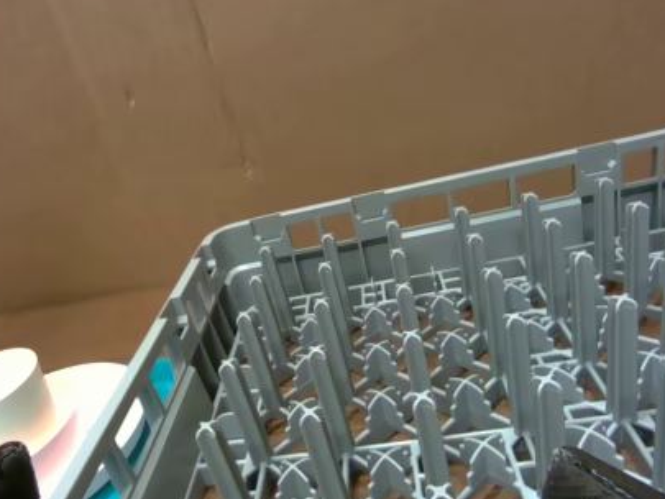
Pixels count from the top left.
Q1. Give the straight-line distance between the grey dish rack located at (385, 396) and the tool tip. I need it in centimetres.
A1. 24.7 centimetres

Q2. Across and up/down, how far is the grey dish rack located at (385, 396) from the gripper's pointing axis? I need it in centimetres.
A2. 5.9 centimetres right / 13.3 centimetres down

